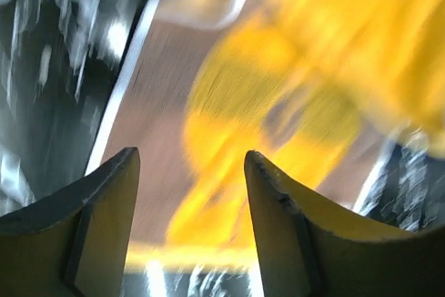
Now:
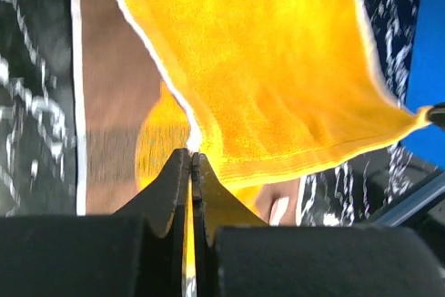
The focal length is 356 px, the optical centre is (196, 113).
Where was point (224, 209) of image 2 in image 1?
on the gripper
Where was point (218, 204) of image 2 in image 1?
on the gripper
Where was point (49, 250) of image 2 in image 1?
on the gripper
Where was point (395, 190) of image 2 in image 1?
out of view
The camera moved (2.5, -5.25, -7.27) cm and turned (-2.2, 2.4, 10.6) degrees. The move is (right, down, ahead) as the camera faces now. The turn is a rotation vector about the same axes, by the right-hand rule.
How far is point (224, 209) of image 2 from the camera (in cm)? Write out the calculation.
In image 1: it moves with the camera, so can't triangulate
Depth by eye ≈ 8.3 cm
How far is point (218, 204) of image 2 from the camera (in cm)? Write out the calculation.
In image 1: it moves with the camera, so can't triangulate
Depth by eye ≈ 8.7 cm
